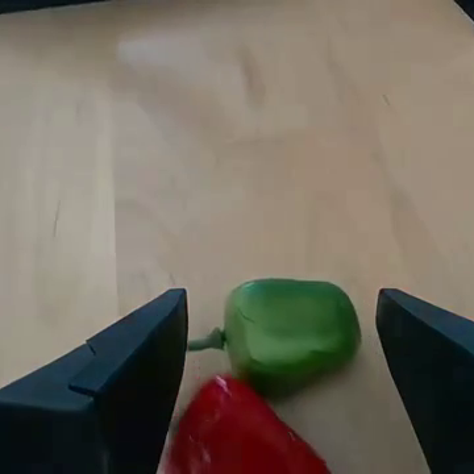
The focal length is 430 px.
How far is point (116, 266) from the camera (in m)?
0.142
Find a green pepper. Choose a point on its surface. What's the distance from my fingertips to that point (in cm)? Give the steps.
Where the fingertips would meet: pixel (285, 316), depth ≈ 11.0 cm
Green pepper: pixel (287, 337), depth ≈ 10.1 cm
Forward = object depth − fingertip depth = 10.1 − 11.0 = -0.9 cm
Right of the fingertips ≈ 0.0 cm
Down from the fingertips ≈ 0.4 cm
Distance = √(forward² + right² + down²) = √((-0.9)² + 0.0² + 0.4²) = 1.0 cm
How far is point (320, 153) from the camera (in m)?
0.168
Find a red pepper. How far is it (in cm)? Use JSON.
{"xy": [232, 440], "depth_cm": 9.6}
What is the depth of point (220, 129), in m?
0.178
